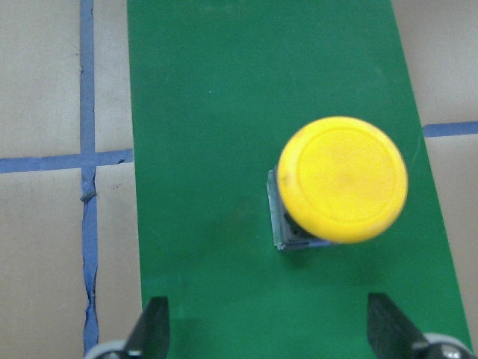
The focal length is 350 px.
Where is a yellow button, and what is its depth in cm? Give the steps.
Position in the image: (342, 182)
Edge pixels: (277, 179), (407, 179)
Span in pixels = 407 - 277 = 130 px
Actual span ≈ 4.7 cm
Depth = focal length · actual span / span in pixels = 350 · 4.7 / 130 = 12.7 cm
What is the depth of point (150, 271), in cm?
15.8
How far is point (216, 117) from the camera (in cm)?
17.9
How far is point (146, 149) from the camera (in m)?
0.171
